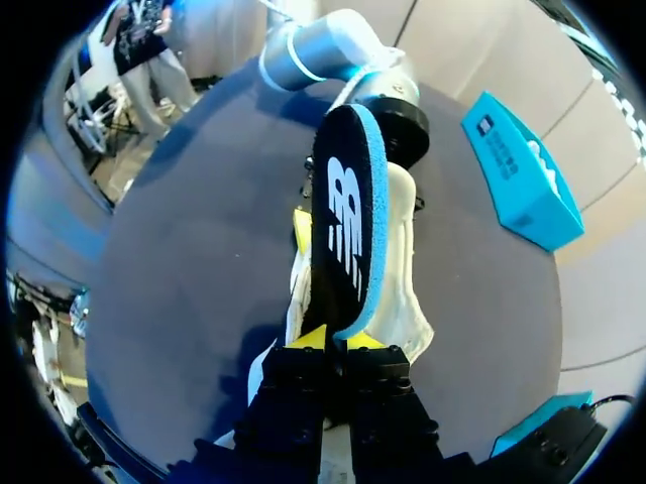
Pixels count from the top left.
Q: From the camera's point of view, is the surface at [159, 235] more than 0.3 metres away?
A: no
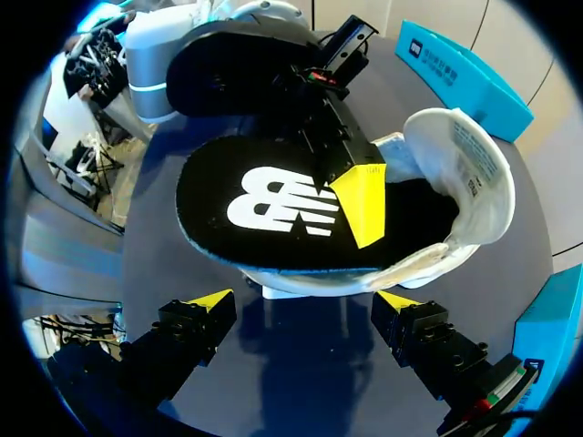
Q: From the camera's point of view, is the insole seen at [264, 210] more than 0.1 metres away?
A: no
